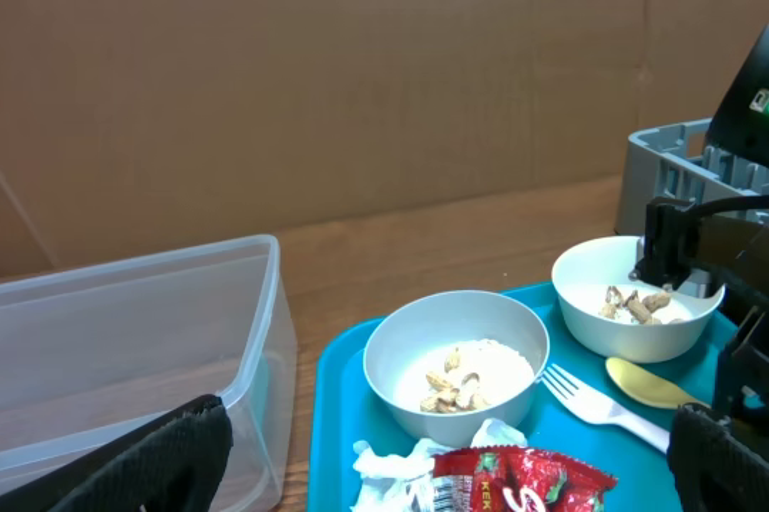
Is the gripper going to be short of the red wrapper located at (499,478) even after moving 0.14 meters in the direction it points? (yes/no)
No.
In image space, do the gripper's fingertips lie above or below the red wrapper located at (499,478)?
Above.
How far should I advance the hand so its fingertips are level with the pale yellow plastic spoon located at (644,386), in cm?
16.6
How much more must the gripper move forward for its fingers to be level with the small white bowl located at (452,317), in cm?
22.9
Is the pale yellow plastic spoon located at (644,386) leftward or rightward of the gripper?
right
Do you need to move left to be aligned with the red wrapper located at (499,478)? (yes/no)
No.
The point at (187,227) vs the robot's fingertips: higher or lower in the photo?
Higher.
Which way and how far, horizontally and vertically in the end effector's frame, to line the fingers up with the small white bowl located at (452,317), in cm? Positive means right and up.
[0.1, -12.6]
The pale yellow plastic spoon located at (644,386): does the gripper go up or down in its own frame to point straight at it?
down
